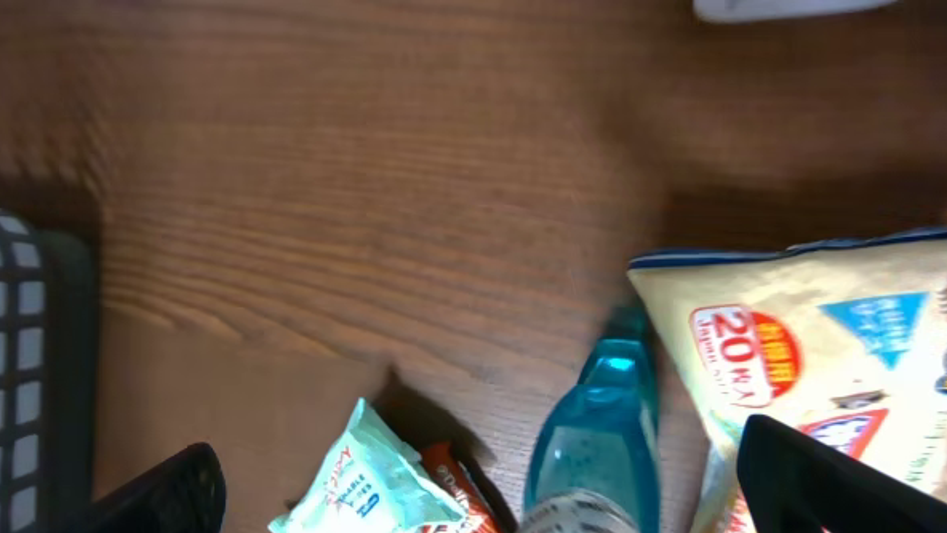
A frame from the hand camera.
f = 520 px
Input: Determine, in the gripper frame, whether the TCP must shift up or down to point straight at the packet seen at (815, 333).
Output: down
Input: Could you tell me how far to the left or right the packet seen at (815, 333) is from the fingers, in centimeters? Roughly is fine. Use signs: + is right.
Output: 12
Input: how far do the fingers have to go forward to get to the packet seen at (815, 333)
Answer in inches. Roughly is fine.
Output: 3
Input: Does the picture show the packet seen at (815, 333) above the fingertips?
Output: yes
